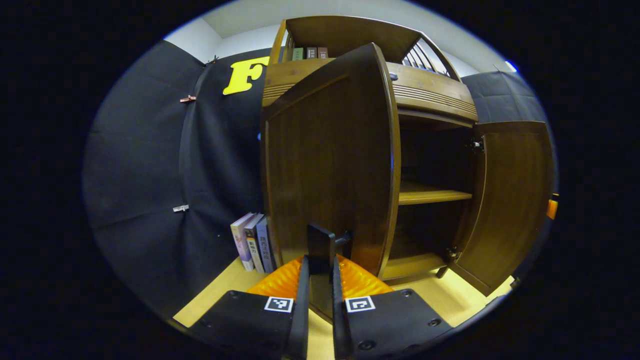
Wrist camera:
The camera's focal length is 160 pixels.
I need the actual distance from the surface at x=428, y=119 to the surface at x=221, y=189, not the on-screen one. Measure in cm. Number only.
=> 96.9
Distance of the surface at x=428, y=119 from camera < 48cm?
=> yes
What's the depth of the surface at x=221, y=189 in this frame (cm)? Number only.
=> 77.4
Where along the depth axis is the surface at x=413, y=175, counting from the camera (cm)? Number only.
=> 61.8
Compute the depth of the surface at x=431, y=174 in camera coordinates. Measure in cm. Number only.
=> 52.4
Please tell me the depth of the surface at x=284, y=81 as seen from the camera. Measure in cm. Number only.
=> 28.9
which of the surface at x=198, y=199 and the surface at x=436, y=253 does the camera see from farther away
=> surface at x=198, y=199
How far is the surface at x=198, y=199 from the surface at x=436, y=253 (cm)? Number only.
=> 122.3
